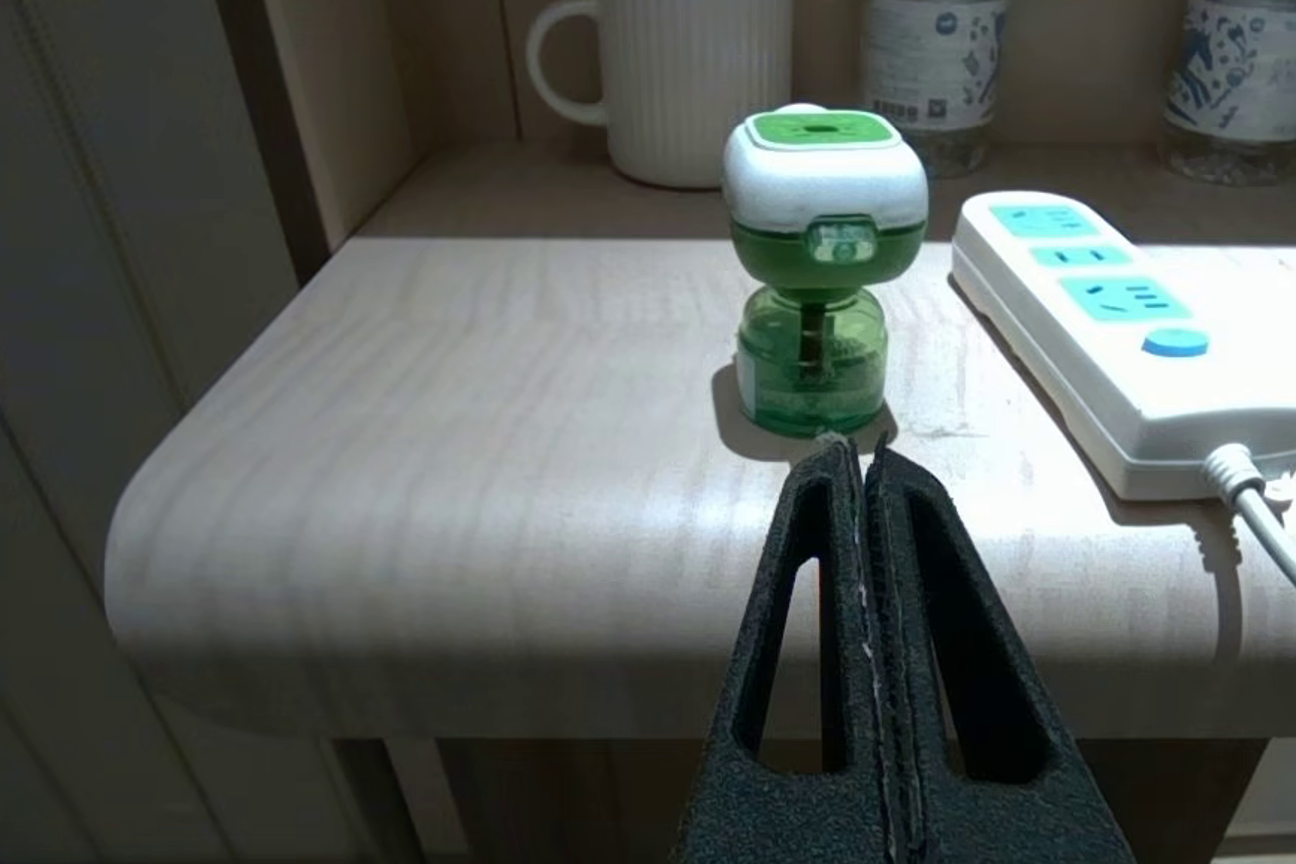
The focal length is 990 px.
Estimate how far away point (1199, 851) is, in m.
0.480
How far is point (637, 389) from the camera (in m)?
0.311
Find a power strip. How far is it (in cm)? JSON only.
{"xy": [1142, 365], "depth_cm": 26.8}
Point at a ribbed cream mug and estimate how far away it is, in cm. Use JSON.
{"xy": [691, 17], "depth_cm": 42.4}
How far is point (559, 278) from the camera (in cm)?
38.1
